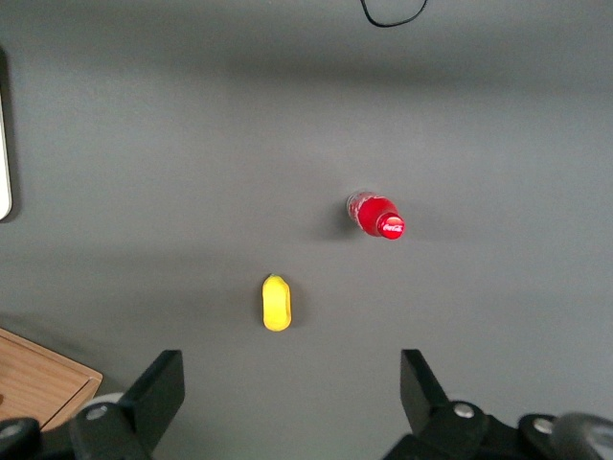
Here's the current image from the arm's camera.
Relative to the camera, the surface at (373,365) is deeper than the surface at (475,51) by 0.088 metres.
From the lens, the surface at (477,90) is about 0.581 metres away.
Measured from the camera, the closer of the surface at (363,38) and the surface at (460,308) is the surface at (363,38).
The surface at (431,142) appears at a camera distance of 0.592 metres.
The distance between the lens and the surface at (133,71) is 0.550 metres.
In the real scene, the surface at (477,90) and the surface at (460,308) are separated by 0.351 metres, point to point.
